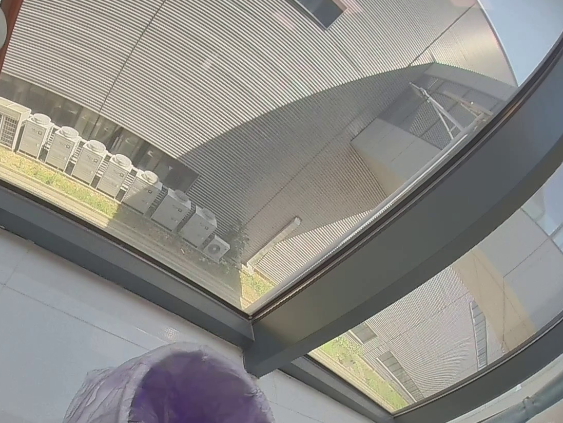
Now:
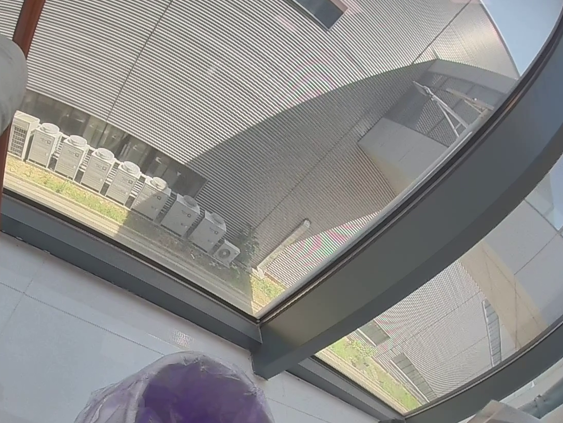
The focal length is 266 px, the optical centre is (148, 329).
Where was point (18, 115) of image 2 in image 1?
[9, 103]
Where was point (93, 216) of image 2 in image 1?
[83, 209]
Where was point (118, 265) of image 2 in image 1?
[106, 259]
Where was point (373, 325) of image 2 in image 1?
[363, 324]
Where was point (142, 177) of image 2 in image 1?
[134, 170]
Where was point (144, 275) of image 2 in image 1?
[133, 269]
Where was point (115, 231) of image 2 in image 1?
[104, 224]
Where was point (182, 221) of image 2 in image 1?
[173, 216]
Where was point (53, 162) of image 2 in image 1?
[44, 153]
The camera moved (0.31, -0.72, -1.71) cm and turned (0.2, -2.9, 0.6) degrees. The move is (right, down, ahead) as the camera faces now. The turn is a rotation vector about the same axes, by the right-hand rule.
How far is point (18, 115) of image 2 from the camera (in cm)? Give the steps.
In image 1: (9, 103)
Lens distortion: too large to triangulate
Depth ~ 43.8 cm
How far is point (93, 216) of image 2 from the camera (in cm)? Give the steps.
In image 1: (83, 209)
Lens distortion: too large to triangulate
Depth ~ 62.3 cm
